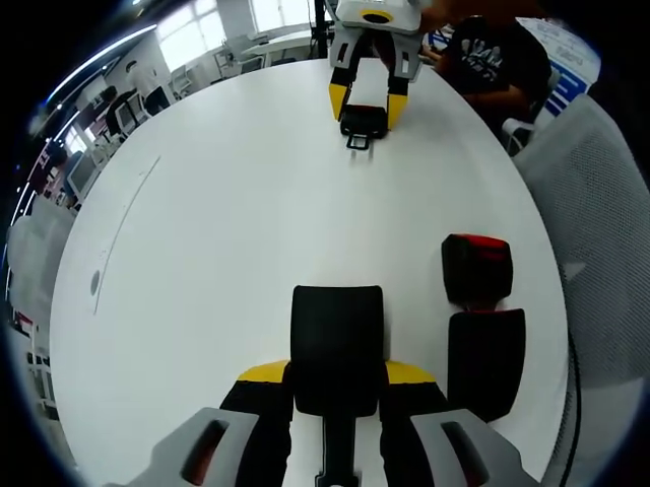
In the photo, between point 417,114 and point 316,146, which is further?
point 417,114

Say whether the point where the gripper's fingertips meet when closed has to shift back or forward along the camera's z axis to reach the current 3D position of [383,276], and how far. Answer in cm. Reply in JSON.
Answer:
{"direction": "forward", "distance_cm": 3.4}

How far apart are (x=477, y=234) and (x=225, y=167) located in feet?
0.89

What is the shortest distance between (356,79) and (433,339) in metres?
0.43

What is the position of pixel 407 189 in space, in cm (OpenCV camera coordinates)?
(6.7, -6.2, 18.0)

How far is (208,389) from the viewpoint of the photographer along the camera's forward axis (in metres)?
0.12

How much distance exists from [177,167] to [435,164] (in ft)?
1.10

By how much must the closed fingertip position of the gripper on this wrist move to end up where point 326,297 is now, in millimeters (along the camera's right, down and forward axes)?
(-7, -38, -5)

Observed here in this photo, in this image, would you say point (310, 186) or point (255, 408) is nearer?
point (255, 408)

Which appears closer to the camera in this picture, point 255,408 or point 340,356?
point 255,408

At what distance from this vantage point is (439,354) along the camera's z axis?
0.12 meters

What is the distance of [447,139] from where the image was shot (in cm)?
21.2

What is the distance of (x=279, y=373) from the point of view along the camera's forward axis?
87 millimetres

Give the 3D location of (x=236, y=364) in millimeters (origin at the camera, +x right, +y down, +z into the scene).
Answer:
(-70, 77, 129)

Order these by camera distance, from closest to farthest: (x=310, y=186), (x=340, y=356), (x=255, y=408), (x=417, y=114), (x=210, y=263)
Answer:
(x=255, y=408) → (x=340, y=356) → (x=210, y=263) → (x=310, y=186) → (x=417, y=114)

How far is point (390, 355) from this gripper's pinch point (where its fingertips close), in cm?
3.6

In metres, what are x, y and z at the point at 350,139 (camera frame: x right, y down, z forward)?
(0.018, -0.126, 0.204)

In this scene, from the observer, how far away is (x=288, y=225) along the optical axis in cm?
17.1

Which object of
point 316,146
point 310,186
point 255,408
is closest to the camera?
point 255,408

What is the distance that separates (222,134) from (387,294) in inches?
12.02

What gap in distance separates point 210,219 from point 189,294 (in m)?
0.07

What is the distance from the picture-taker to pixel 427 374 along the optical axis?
0.266 feet

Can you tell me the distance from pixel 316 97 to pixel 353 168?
0.615 ft

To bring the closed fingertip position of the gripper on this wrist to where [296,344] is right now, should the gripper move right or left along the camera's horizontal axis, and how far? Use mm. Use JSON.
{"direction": "left", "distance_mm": 23}

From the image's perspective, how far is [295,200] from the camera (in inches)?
7.15

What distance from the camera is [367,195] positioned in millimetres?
179

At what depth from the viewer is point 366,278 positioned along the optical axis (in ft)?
0.49
